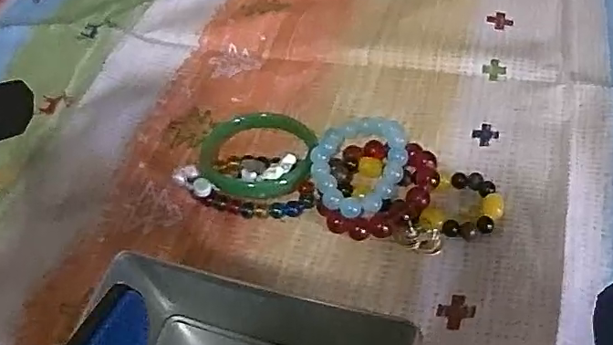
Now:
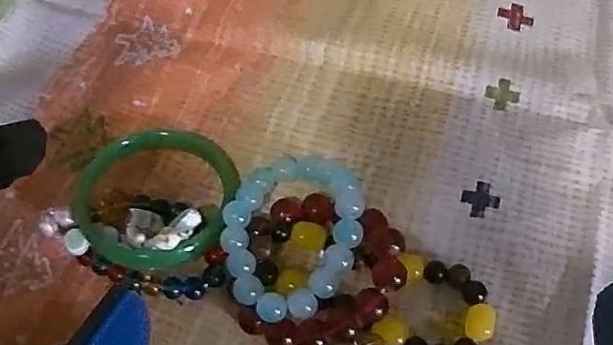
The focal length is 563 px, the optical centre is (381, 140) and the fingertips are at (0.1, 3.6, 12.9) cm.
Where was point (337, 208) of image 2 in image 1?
[388, 148]
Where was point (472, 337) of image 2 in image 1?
[488, 215]
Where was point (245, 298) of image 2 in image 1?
[332, 205]
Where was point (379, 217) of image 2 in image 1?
[417, 148]
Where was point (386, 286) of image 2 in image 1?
[427, 185]
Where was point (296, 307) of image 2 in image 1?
[367, 207]
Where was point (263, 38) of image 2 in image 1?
[321, 51]
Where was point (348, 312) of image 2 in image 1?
[403, 207]
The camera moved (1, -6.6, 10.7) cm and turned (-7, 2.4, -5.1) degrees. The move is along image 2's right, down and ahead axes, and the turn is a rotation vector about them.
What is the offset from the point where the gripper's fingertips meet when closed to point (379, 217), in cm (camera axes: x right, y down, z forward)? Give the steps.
Match in image 1: (417, 148)
Lens distortion: small
With the camera's turn undone = (417, 148) rotated by (7, -2.4, 5.1) degrees = (396, 81)
Shift in y = 81 - 217 = -136 px
Pixels from centre = 81 - 140 = -59 px
Depth = (focal length × move down - pixels from centre × move ahead) / shift = (563 × (-6.6) - (-59) × 10.7) / (-136) = (-3715.8 - (-631.3)) / (-136) = -3084.5 / (-136) = 22.7 cm
Right of the camera = (x - centre x) × depth / focal length = (379 - 381) × 22.7 / 563 = -0.1 cm
Down from the camera = (y - centre y) × depth / focal length = (217 - 140) × 22.7 / 563 = 3.1 cm
From the fingertips = (right, down, depth) - fingertips = (-0.1, 3.1, 22.7) - (0.1, 3.6, 12.9) = (-0.2, -0.5, 9.8) cm
Would the fingertips close on that exact spot? no
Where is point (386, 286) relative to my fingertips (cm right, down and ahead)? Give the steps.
Match in image 1: (427, 185)
Lens distortion: small
With the camera's turn undone = (427, 185) rotated by (7, -2.4, 5.1) degrees = (402, 119)
Shift in y = 119 - 286 = -167 px
Pixels from centre = 119 - 140 = -21 px
Depth = (focal length × move down - pixels from centre × move ahead) / shift = (563 × (-6.6) - (-21) × 10.7) / (-167) = (-3715.8 - (-224.7)) / (-167) = -3491.1 / (-167) = 20.9 cm
Right of the camera ≈ 0.2 cm
Down from the camera ≈ 5.6 cm
From the fingertips = (right, down, depth) - fingertips = (0.2, 5.6, 20.9) - (0.1, 3.6, 12.9) = (0.1, 2.0, 8.0) cm
Would the fingertips close on that exact spot? no
